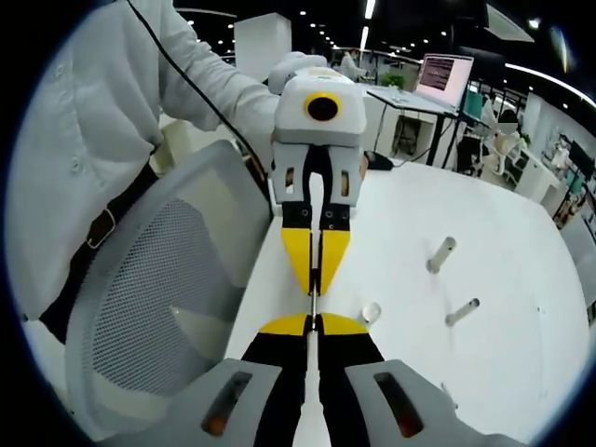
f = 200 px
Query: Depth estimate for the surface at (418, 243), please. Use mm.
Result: approx. 302 millimeters
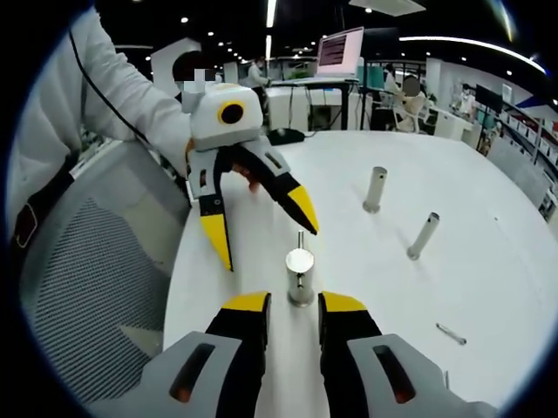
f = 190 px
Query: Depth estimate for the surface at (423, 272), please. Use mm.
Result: approx. 162 millimeters
